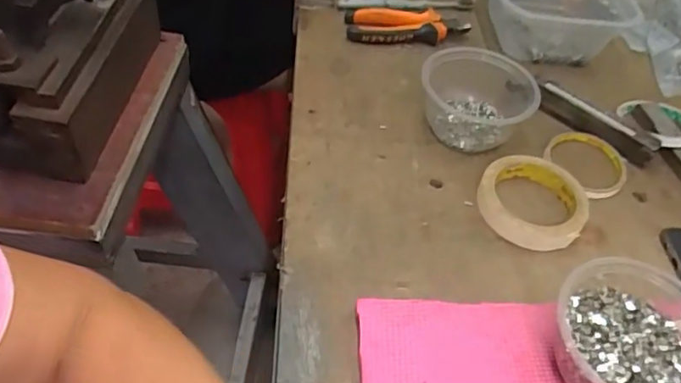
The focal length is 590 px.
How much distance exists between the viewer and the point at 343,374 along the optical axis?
1.388 feet

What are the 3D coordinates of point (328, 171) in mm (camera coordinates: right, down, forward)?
(-10, -19, 553)

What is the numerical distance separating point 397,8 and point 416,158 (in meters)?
0.239

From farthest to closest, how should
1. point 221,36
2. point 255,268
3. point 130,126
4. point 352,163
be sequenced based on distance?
point 255,268, point 221,36, point 130,126, point 352,163

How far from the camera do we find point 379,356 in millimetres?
421

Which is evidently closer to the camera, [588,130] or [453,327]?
[453,327]

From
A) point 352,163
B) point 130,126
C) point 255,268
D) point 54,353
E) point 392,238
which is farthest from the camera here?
point 255,268

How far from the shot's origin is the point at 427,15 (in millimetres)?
697

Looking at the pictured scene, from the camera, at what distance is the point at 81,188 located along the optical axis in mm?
553

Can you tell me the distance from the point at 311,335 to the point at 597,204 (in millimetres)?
304

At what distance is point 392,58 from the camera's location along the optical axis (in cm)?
68.1

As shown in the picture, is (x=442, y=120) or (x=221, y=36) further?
(x=221, y=36)

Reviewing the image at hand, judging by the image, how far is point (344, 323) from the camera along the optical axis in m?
0.450

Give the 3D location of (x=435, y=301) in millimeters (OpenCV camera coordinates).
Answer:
(75, 85, 460)

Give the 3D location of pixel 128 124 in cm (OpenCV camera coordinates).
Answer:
(-21.6, -7.0, 61.6)

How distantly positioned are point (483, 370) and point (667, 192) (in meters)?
0.299

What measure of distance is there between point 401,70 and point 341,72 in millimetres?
70

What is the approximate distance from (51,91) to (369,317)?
0.321 metres

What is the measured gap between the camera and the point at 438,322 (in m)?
0.445

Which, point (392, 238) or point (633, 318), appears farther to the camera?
point (392, 238)

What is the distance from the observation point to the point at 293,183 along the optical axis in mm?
538

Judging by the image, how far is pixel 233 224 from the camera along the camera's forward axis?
972mm

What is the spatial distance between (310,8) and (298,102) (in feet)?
0.576
